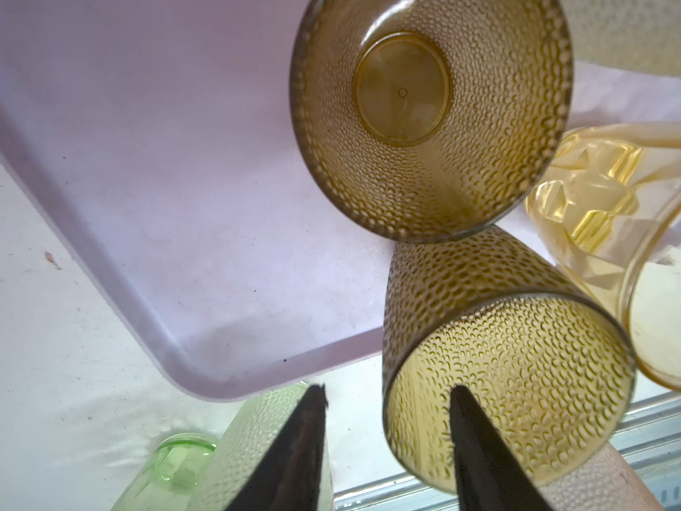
Should the hand be moved left or right to match up with the pale lilac tray at (127, 144)?
left
how far forward must the claw go to be level with the pale lilac tray at (127, 144)
No need to be exact.
approx. 9 cm
